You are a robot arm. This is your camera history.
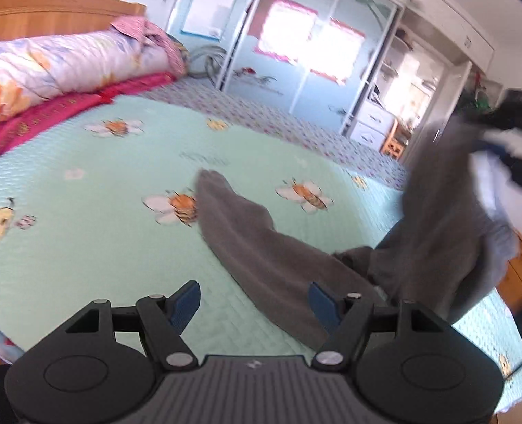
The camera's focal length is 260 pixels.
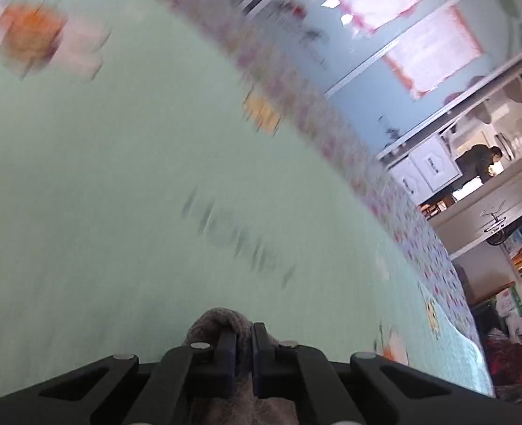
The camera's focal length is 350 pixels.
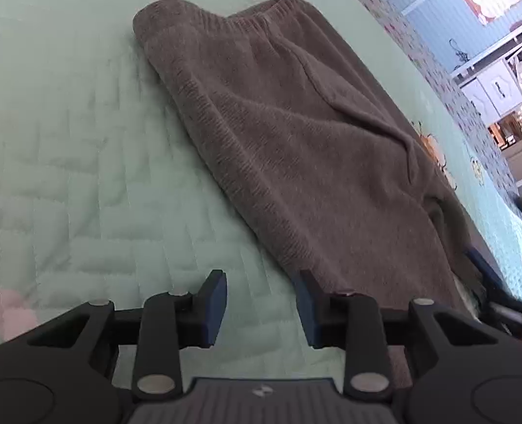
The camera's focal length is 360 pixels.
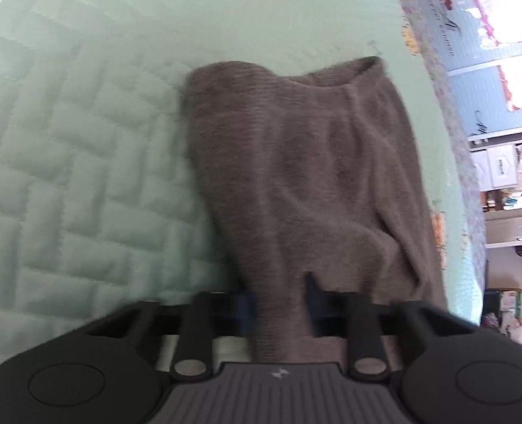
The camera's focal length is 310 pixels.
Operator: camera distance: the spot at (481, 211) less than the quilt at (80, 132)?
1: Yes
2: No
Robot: 2: No
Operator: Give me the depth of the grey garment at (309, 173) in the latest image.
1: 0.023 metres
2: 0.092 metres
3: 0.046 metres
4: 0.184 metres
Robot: 4: 0.184 metres
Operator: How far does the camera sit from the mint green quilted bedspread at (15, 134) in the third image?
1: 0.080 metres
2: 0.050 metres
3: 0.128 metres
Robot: 3: 0.128 metres
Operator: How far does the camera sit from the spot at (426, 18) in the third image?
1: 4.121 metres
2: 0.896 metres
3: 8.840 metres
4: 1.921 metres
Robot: 4: 1.921 metres
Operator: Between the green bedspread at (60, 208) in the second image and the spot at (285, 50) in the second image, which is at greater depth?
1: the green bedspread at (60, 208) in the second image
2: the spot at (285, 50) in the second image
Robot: 2: the spot at (285, 50) in the second image
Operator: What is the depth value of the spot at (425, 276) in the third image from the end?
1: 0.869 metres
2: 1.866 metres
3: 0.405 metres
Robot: 1: 0.869 metres
